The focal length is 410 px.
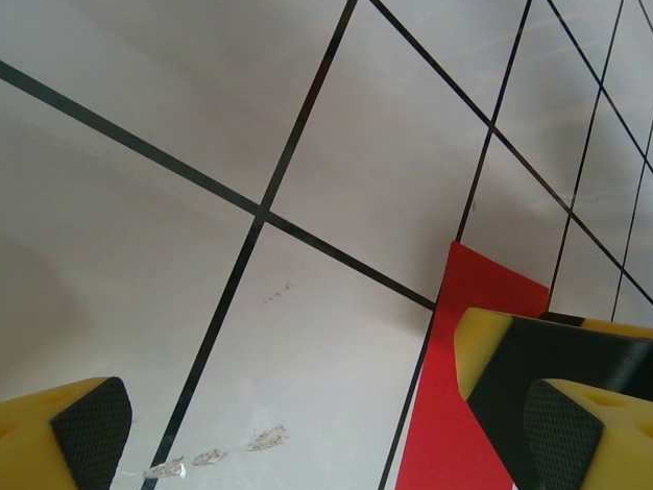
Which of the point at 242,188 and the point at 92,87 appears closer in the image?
the point at 92,87

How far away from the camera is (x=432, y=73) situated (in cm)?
18.7

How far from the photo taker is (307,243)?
0.491 ft

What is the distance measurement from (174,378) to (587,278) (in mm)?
282

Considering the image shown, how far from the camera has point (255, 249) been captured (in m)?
0.138

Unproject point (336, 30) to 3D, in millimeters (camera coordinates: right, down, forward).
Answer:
(4, -81, 155)

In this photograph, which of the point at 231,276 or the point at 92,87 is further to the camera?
the point at 231,276

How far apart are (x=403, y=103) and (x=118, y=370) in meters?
0.146

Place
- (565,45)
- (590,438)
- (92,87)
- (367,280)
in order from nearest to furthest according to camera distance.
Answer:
(590,438) < (92,87) < (367,280) < (565,45)

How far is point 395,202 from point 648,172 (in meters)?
0.303

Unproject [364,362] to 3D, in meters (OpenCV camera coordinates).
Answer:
(0.015, 0.048, 0.167)

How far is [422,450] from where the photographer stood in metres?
0.190

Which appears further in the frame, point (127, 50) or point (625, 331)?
point (625, 331)

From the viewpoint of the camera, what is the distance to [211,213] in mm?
128

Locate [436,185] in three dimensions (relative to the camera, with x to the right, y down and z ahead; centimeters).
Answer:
(5.1, -2.8, 19.0)

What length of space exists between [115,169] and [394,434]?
0.151 meters

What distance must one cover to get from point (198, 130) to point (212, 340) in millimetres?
65

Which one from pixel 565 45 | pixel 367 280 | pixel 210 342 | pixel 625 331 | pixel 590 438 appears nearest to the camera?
pixel 590 438

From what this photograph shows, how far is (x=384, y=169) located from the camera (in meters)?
0.171

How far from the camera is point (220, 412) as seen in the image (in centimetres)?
13.2

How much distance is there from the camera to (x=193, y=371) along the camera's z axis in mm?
126

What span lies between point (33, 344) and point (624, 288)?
0.383 meters

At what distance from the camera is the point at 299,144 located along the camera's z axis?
0.482 ft
